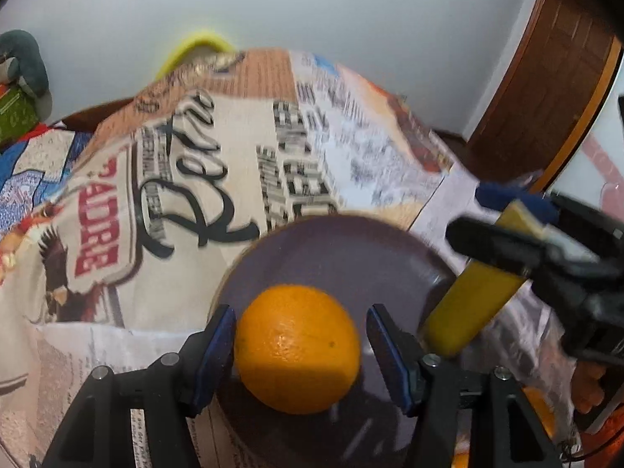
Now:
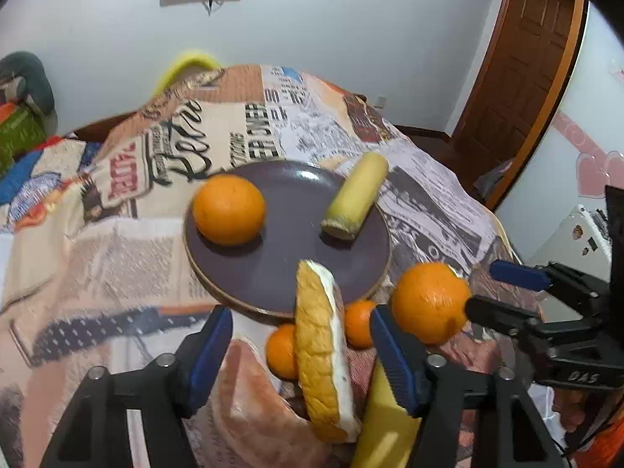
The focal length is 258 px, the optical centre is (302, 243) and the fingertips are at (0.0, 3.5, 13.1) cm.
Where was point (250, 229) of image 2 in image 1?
[332, 394]
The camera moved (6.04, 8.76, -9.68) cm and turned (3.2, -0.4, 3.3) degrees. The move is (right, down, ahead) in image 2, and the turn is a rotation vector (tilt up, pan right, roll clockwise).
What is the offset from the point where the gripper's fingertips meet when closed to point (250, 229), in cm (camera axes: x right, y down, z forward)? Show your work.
In image 1: (332, 394)
Lens distortion: noticeable, but triangulation still works here
With the camera's turn undone = (332, 394) rotated by (-3.2, 0.4, -3.3) degrees = (344, 412)
Shift in y = 412 − 229 = 183 px
Pixels from centre = 412 − 243 = 169 px
Depth = (focal length × move down − pixels from centre × move ahead) ÷ shift = (258 × 8.76 − 169 × (-9.68)) ÷ 183 = (2260.08 − (-1635.92)) ÷ 183 = 3896 ÷ 183 = 21.3 cm
Right of the camera = (x − centre x) × depth ÷ focal length = (250 − 302) × 21.3 ÷ 258 = -4.3 cm
Down from the camera = (y − centre y) × depth ÷ focal length = (229 − 243) × 21.3 ÷ 258 = -1.2 cm
From the fingertips = (right, down, depth) − fingertips = (-4.3, -1.2, 21.3) − (0.0, 3.5, 13.1) = (-4.3, -4.7, 8.2) cm
Is that point where the fingertips would close? no
